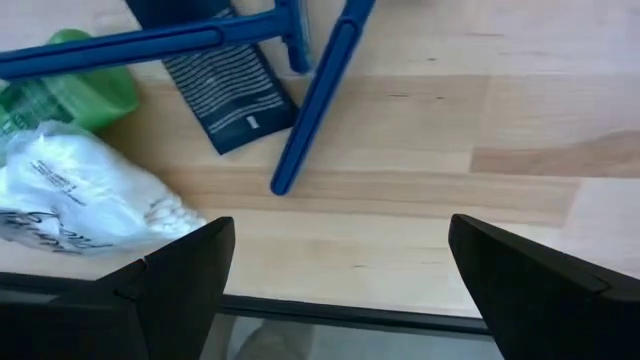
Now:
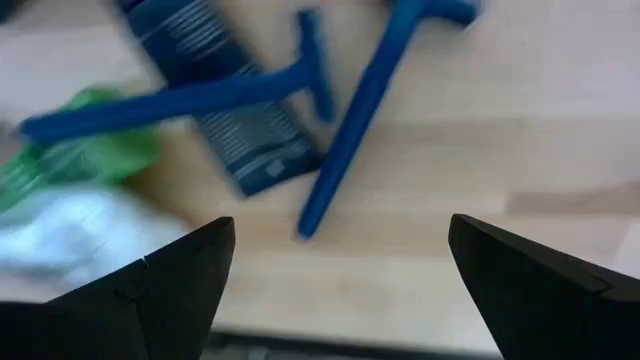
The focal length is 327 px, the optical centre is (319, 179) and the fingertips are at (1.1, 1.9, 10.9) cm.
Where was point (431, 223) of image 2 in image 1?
[400, 181]
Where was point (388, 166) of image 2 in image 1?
[358, 124]
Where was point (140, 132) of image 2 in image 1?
[115, 76]
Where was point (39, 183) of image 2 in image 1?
[11, 128]
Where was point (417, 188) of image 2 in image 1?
[386, 146]
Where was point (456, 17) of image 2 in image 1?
out of view
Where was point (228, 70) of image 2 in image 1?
[206, 13]
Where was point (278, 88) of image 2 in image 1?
[257, 33]
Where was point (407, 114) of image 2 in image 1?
[376, 70]
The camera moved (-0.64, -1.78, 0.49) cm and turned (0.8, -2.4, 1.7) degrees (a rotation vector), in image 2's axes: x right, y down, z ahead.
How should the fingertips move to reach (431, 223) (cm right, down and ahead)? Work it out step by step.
Same point in image 1: (400, 181)
Lens distortion: small
Without the rotation = (400, 181) rotated by (-0.8, 2.4, -1.7) degrees = (415, 183)
Shift in y = 183 - 223 = -40 px
Pixels from centre = 183 - 179 = 4 px
Depth = (focal length * move down - pixels from centre * move ahead) / shift = (327 * (-1.78) - 4 * 0.49) / (-40) = (-582.06 - 1.96) / (-40) = -584.02 / (-40) = 14.6 cm
Right of the camera = (x - centre x) * depth / focal length = (431 - 319) * 14.6 / 327 = 5.0 cm
Down from the camera = (y - centre y) * depth / focal length = (223 - 179) * 14.6 / 327 = 2.0 cm
Offset = (right, down, depth) - fingertips = (5.0, 2.0, 14.6) - (1.1, 1.9, 10.9) = (3.9, 0.1, 3.7) cm
Would closing now pinch that exact spot? no
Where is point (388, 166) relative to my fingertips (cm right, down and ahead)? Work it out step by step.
Same point in image 1: (358, 124)
Lens distortion: small
Without the rotation = (358, 124) rotated by (-0.8, 2.4, -1.7) degrees = (370, 127)
Shift in y = 127 - 166 = -39 px
Pixels from centre = 127 - 179 = -52 px
Depth = (focal length * move down - pixels from centre * move ahead) / shift = (327 * (-1.78) - (-52) * 0.49) / (-39) = (-582.06 - (-25.48)) / (-39) = -556.58 / (-39) = 14.3 cm
Right of the camera = (x - centre x) * depth / focal length = (388 - 319) * 14.3 / 327 = 3.0 cm
Down from the camera = (y - centre y) * depth / focal length = (166 - 179) * 14.3 / 327 = -0.6 cm
Offset = (right, down, depth) - fingertips = (3.0, -0.6, 14.3) - (1.1, 1.9, 10.9) = (1.9, -2.5, 3.4) cm
Would closing now pinch that exact spot? no
